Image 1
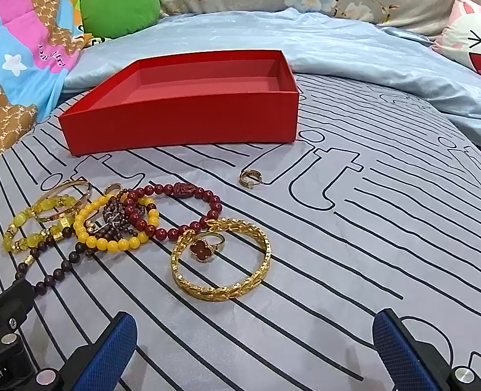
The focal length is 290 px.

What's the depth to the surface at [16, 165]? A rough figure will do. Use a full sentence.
From the lens, the surface at [16, 165] is about 12 in away.
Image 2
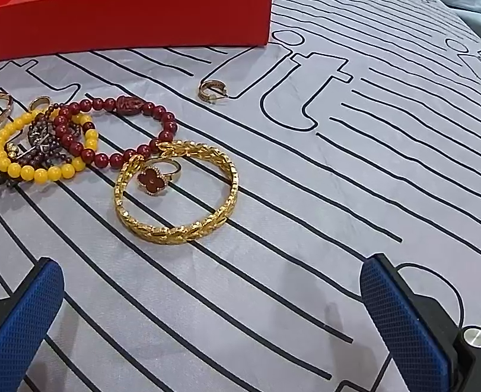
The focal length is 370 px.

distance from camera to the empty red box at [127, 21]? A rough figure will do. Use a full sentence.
From the viewpoint of this photo, the empty red box at [127, 21] is 9 in away.
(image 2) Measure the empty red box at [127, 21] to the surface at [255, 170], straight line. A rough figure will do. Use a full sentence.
The distance separating the empty red box at [127, 21] and the surface at [255, 170] is roughly 6 in.
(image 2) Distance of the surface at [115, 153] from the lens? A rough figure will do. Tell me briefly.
The depth of the surface at [115, 153] is 7 in.
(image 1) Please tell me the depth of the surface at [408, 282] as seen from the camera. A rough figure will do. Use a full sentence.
Along the camera's viewing axis, the surface at [408, 282] is 6 in out.
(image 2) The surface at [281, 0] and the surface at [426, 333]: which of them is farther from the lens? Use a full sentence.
Between the surface at [281, 0] and the surface at [426, 333], the one lying at greater depth is the surface at [281, 0].
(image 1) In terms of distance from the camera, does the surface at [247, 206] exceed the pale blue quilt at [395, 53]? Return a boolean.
false
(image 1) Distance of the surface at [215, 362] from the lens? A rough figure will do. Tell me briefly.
The surface at [215, 362] sits 5 in from the camera.
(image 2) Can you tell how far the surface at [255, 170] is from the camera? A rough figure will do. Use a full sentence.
The estimated depth of the surface at [255, 170] from the camera is 7 in.
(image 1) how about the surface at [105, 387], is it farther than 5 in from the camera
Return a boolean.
false
